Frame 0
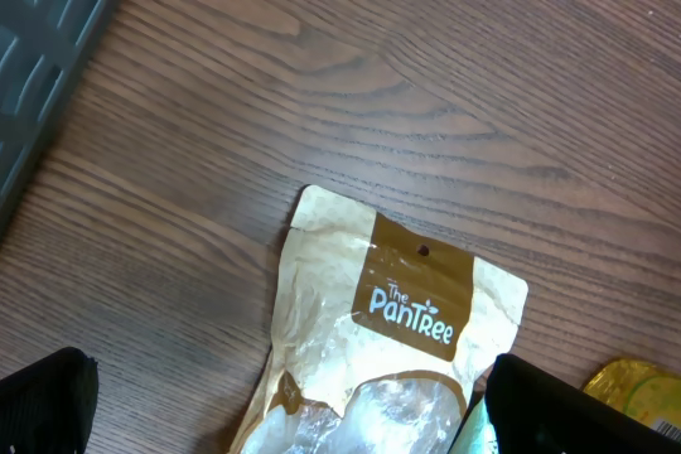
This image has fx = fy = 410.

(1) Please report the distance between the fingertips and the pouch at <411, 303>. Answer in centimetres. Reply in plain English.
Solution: 14.1 centimeters in a straight line.
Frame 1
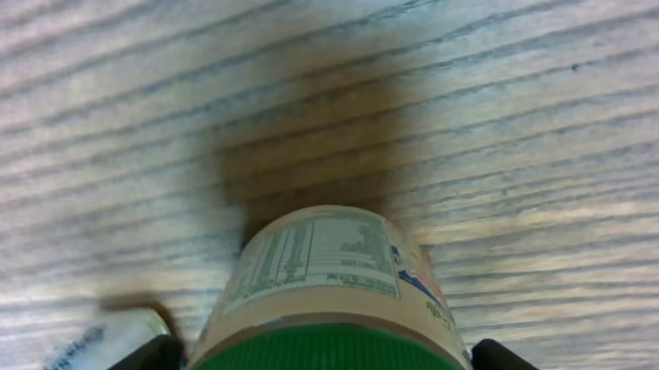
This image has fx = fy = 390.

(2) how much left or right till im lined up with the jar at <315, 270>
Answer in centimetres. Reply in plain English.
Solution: Should be 0.4 centimeters to the left.
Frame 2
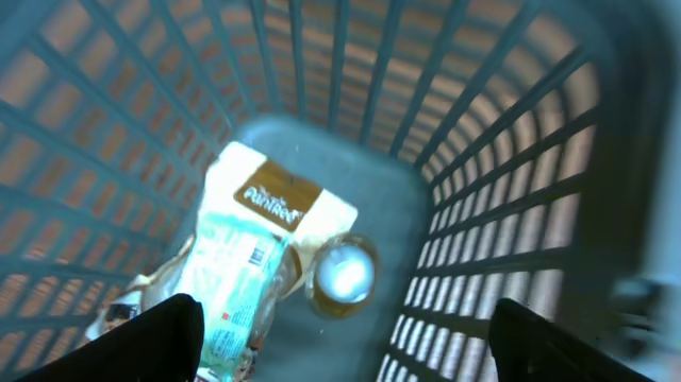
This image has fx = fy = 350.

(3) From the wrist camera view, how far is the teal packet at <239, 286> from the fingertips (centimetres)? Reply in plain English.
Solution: Around 21.9 centimeters to the teal packet at <239, 286>.
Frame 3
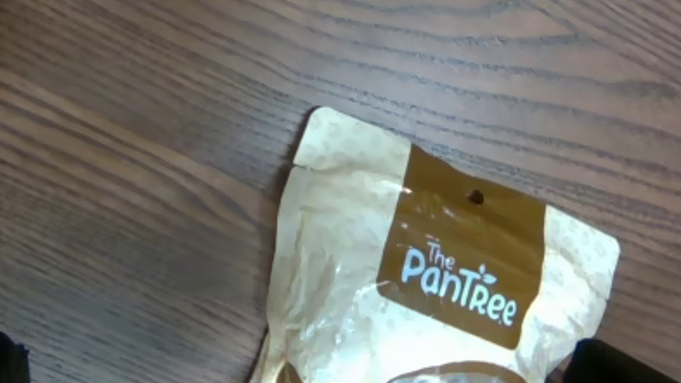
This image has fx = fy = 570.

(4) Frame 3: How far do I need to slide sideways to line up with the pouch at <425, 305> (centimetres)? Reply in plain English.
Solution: 5.3 centimeters to the right, more or less.
